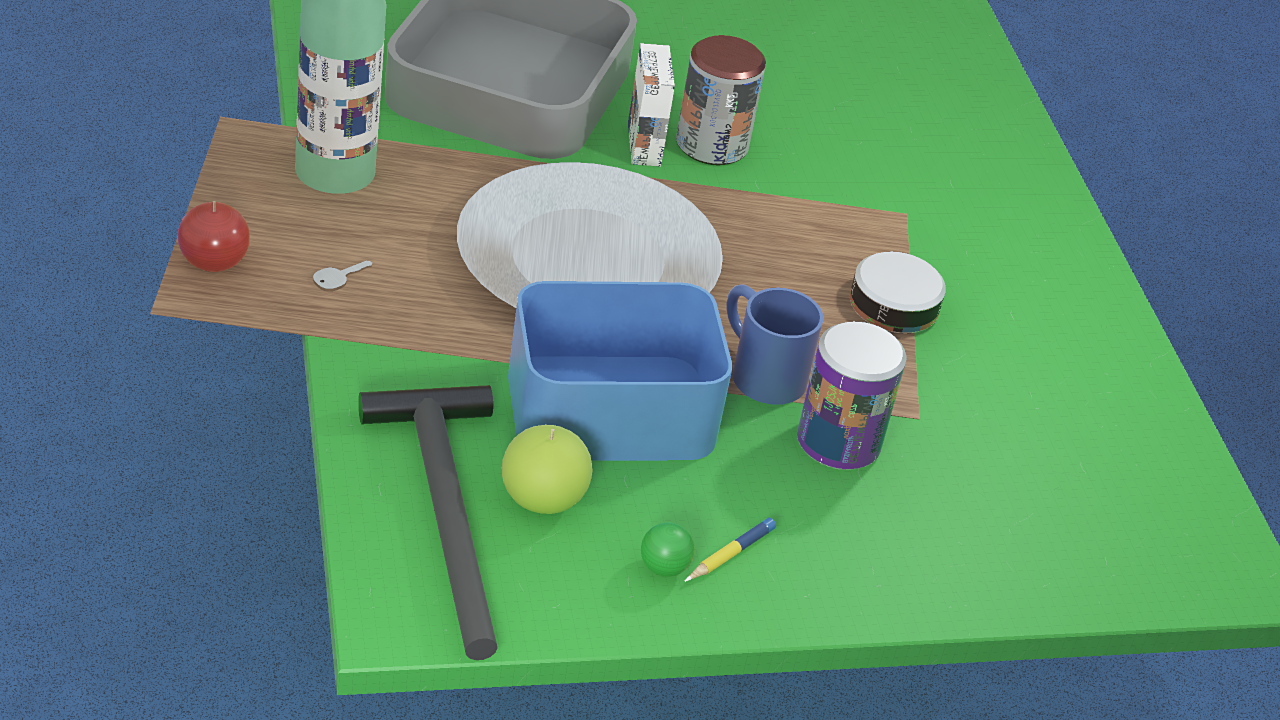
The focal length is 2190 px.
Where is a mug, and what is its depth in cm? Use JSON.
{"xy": [774, 342], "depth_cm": 187.1}
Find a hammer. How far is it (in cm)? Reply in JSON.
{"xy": [445, 491], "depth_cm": 174.7}
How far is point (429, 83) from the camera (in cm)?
213.1
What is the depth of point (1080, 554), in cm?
182.6
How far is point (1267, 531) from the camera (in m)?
1.879
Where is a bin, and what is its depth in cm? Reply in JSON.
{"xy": [621, 350], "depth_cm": 192.8}
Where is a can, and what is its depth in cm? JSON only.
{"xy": [897, 292], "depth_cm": 200.2}
